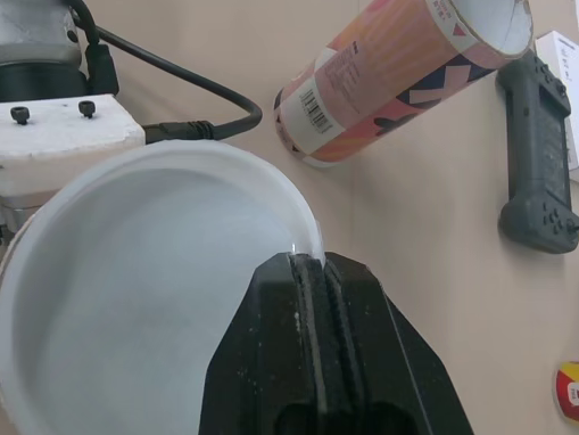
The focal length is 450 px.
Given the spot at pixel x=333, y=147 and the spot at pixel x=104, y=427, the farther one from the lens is the spot at pixel x=333, y=147.
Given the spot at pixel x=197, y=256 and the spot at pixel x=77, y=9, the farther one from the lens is the spot at pixel x=77, y=9.
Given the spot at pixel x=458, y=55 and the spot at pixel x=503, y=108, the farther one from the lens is the spot at pixel x=503, y=108.
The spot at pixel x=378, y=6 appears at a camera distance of 9.1 inches.
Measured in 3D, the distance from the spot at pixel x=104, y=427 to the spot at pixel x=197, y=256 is 1.6 inches.
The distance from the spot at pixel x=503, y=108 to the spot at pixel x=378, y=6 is 12.1 inches.
